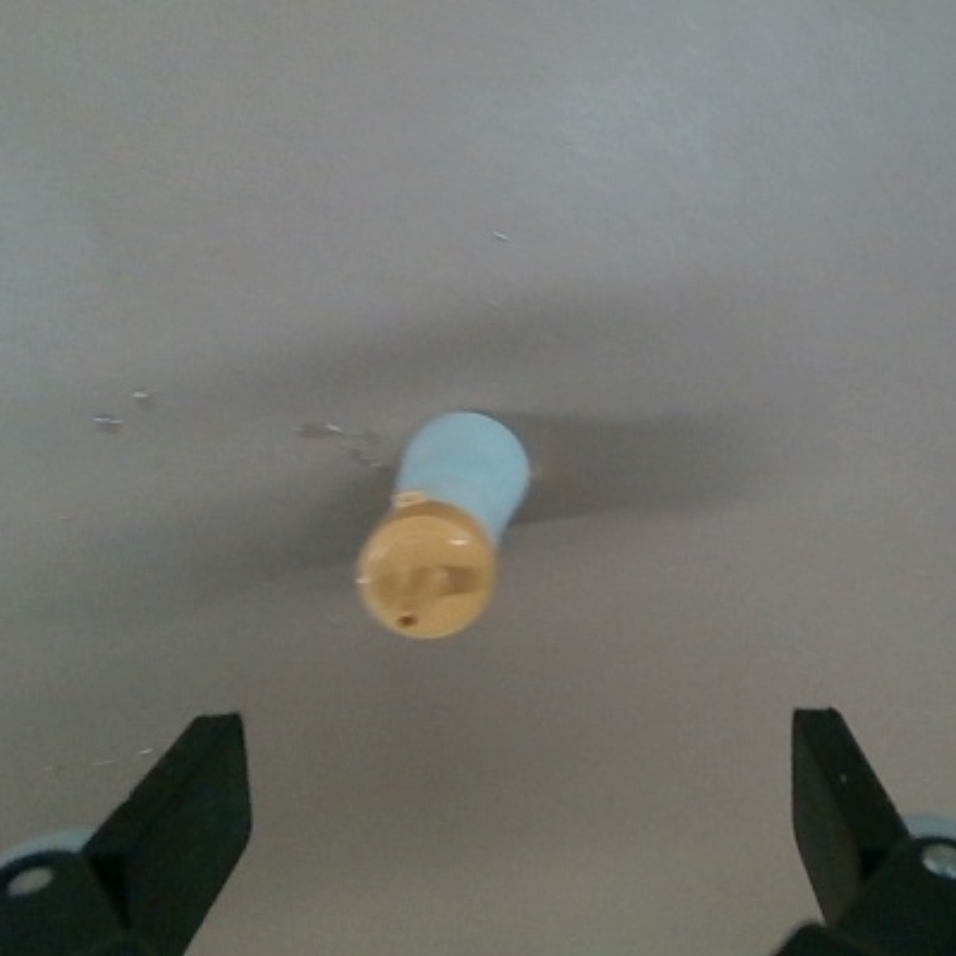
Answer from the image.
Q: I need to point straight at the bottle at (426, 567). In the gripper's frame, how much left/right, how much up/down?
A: 2.0 in left, 1.5 in down
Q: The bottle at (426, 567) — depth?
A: 14.7 in
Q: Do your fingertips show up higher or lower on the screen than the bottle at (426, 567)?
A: lower
